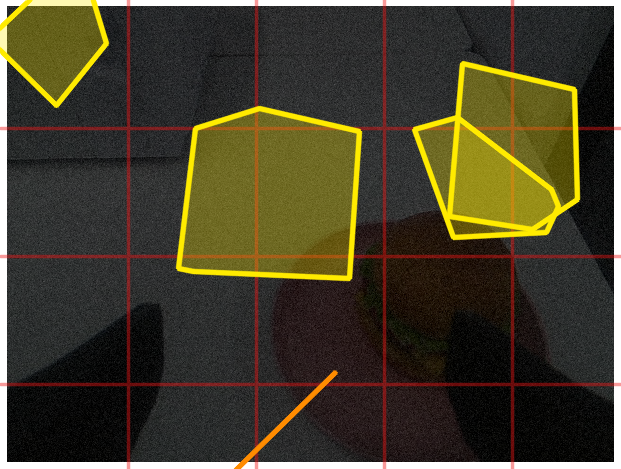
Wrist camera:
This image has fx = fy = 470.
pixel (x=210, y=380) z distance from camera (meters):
0.367
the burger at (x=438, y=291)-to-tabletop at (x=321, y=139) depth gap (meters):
0.257
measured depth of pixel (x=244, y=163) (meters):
0.538
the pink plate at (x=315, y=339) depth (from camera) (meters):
0.380
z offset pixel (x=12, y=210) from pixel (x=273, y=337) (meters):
0.131
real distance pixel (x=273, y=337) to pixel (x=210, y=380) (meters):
0.060
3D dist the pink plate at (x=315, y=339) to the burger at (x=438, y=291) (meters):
0.118
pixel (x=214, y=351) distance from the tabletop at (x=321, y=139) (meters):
0.285
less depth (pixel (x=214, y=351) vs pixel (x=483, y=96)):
pixel (x=214, y=351)
